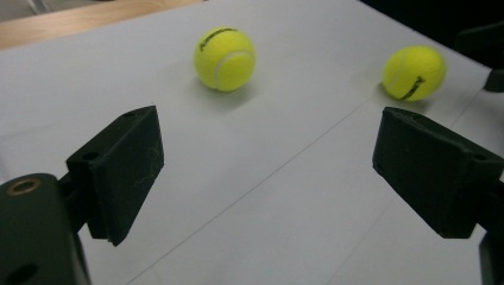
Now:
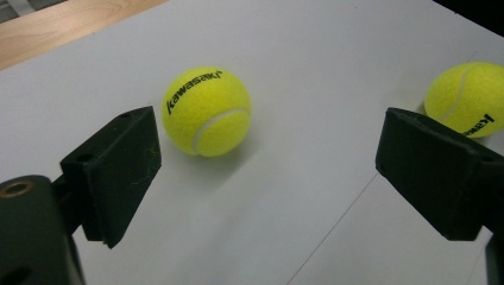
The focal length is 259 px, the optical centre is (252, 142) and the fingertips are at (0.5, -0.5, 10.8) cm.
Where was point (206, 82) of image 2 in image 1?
[227, 32]
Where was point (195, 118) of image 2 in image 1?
[219, 52]
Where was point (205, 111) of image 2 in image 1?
[225, 48]
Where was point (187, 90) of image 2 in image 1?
[215, 35]
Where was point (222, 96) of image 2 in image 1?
[238, 41]
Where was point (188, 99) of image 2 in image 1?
[215, 40]
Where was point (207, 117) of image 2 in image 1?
[227, 52]
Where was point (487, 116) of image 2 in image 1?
[421, 77]
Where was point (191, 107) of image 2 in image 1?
[217, 45]
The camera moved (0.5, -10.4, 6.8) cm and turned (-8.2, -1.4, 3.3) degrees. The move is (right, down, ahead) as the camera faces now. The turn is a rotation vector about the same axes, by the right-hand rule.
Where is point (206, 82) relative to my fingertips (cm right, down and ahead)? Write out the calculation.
Same point in image 1: (227, 32)
Lens distortion: small
Corrected for the turn = (227, 32) rotated by (8.2, 1.4, -3.3) degrees = (224, -13)
Shift in y = -13 - 82 = -95 px
Pixels from centre = -13 - 142 = -155 px
Depth = (focal length * move down - pixels from centre * move ahead) / shift = (259 * (-10.4) - (-155) * 6.8) / (-95) = (-2693.6 - (-1054)) / (-95) = -1639.6 / (-95) = 17.3 cm
Right of the camera = (x - centre x) * depth / focal length = (206 - 252) * 17.3 / 259 = -3.1 cm
Down from the camera = (y - centre y) * depth / focal length = (82 - 142) * 17.3 / 259 = -4.0 cm
From the fingertips = (right, down, depth) - fingertips = (-3.1, -4.0, 17.3) - (0.5, -0.5, 10.8) = (-3.6, -3.5, 6.5) cm
Would closing now pinch that exact spot? no
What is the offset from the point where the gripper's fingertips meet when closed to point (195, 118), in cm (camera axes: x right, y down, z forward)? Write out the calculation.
Same point in image 1: (219, 52)
Lens distortion: small
Corrected for the turn = (219, 52) rotated by (8.2, 1.4, -3.3) degrees = (217, 10)
Shift in y = 10 - 118 = -108 px
Pixels from centre = 10 - 142 = -132 px
Depth = (focal length * move down - pixels from centre * move ahead) / shift = (259 * (-10.4) - (-132) * 6.8) / (-108) = (-2693.6 - (-897.6)) / (-108) = -1796 / (-108) = 16.6 cm
Right of the camera = (x - centre x) * depth / focal length = (195 - 252) * 16.6 / 259 = -3.7 cm
Down from the camera = (y - centre y) * depth / focal length = (118 - 142) * 16.6 / 259 = -1.5 cm
From the fingertips = (right, down, depth) - fingertips = (-3.7, -1.5, 16.6) - (0.5, -0.5, 10.8) = (-4.2, -1.0, 5.8) cm
Would closing now pinch that exact spot? no
